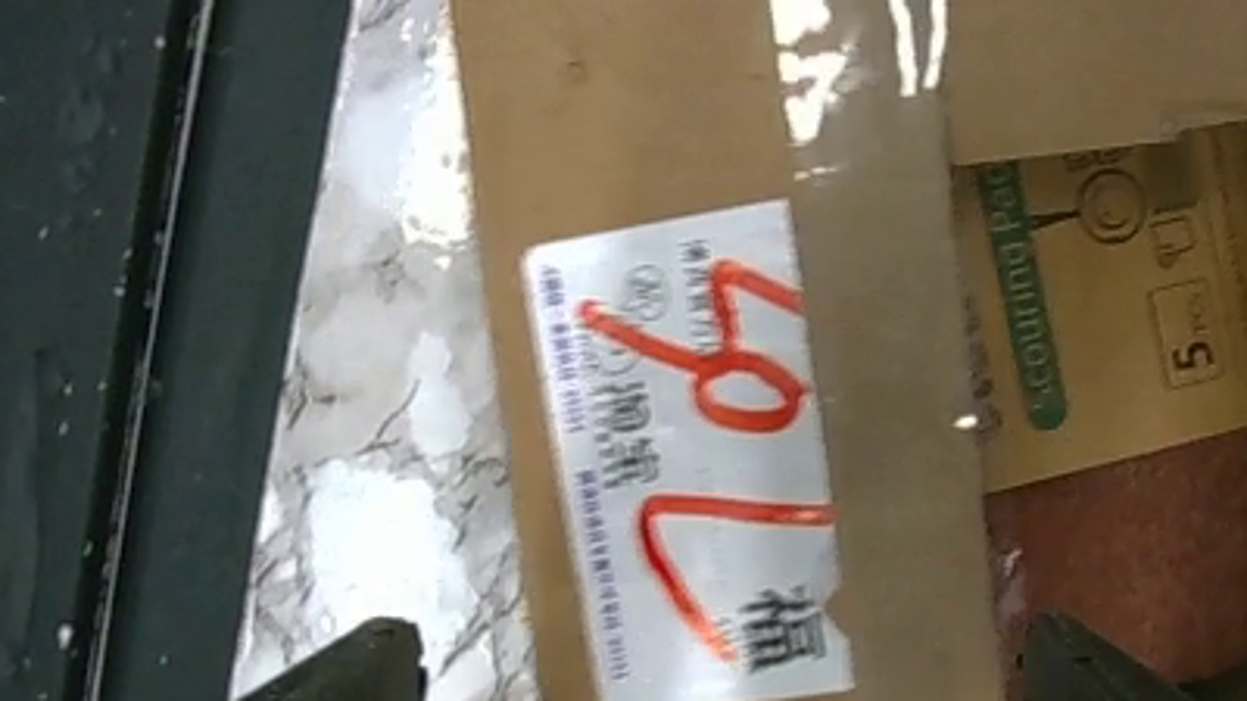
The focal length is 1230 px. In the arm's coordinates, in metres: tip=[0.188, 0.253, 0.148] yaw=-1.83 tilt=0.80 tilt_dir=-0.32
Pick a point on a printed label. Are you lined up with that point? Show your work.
Printed label: pixel (668, 325)
Spot straight below the gripper: (714, 597)
Gap right in the picture ≈ -0.006 m
Gap up in the picture ≈ 0.041 m
Picture right, in the arm's axes = (cos(yaw), sin(yaw)) = (cos(-1.83), sin(-1.83)) = (-0.256, -0.967)
Picture up, in the arm's axes = (-sin(yaw), cos(yaw)) = (0.967, -0.256)
Move = gap right × picture right + gap up × picture up = -0.006 × (-0.256, -0.967) + 0.041 × (0.967, -0.256) = (0.041, -0.005) m
New position = tip + move = (0.188, 0.253) + (0.041, -0.005) = (0.229, 0.248) m
Distance to move = √(0.041² + (-0.005)²) = 0.041 m
Lined up (within 0.02 m)? 0.041 ≥ 0.02, so no
